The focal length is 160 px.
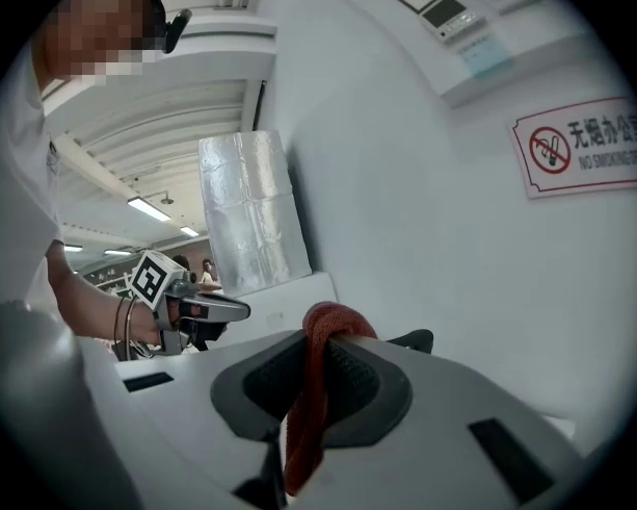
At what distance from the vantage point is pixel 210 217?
0.515 m

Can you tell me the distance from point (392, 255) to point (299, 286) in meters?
0.344

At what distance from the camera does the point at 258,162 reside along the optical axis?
1.901 ft

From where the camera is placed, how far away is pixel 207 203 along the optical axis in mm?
509

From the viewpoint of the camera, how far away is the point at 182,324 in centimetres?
18.5

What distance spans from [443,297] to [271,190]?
65.8 cm

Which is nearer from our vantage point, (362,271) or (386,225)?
(386,225)

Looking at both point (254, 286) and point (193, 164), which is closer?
point (254, 286)

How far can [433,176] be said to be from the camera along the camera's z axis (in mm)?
241

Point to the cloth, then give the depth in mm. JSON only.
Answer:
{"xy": [316, 394], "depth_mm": 90}

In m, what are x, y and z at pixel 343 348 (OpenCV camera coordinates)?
(0.014, 0.053, 0.081)

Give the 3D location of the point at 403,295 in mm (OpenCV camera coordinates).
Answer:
(214, 101, 362)

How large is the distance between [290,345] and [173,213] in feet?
14.647

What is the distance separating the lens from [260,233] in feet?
1.909

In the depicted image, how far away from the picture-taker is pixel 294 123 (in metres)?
0.616

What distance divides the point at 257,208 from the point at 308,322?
57.6 cm

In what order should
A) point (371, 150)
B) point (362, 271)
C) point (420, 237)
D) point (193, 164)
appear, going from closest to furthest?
point (420, 237), point (371, 150), point (362, 271), point (193, 164)

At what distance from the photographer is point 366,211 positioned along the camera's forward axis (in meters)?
0.414
